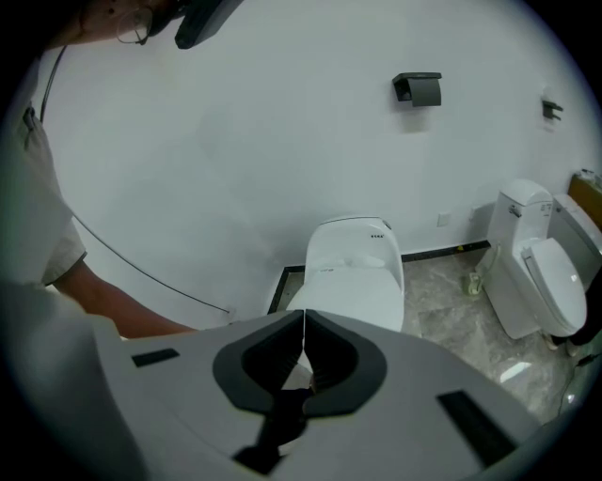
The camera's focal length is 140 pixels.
- larger camera distance the point at (261, 226) or the small dark logo at (377, 236): point at (261, 226)
- measured depth of the point at (396, 270) (cm): 47
- farther of the toilet tank at (350, 252) and the point at (422, 256): point at (422, 256)
